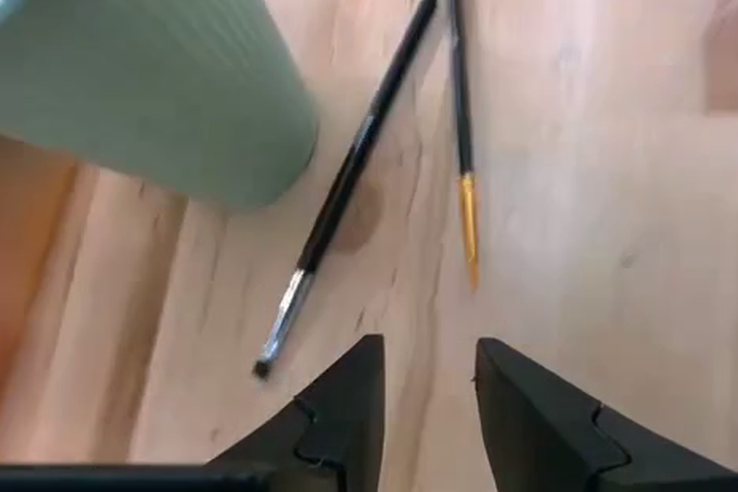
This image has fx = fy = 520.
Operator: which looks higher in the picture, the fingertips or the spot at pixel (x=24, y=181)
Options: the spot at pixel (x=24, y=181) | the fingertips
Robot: the spot at pixel (x=24, y=181)
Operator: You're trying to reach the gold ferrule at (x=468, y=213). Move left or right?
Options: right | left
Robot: right
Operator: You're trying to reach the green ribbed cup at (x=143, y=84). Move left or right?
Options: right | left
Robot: left
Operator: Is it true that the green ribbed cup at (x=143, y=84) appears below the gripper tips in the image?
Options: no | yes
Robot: no
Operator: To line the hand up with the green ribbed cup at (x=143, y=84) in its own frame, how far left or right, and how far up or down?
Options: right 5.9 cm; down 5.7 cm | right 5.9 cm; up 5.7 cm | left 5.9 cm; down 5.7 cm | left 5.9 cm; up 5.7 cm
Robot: left 5.9 cm; up 5.7 cm
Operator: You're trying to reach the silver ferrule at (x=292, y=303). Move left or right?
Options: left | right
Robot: left
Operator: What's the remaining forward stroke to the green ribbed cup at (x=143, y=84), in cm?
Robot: 1.6 cm.
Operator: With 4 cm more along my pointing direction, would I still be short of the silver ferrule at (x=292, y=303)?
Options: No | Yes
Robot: Yes
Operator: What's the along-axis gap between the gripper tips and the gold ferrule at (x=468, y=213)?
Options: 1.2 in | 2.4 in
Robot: 2.4 in
